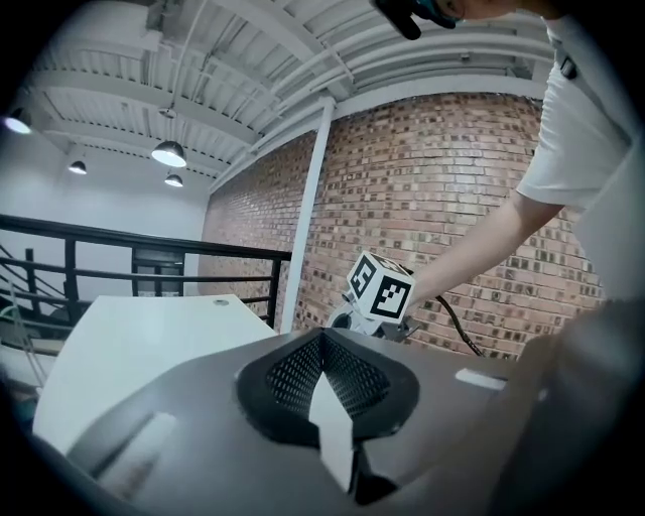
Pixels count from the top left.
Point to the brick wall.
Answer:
(x=455, y=191)
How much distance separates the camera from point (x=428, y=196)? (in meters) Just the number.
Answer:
0.74
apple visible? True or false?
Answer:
false
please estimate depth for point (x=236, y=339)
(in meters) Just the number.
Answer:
0.37
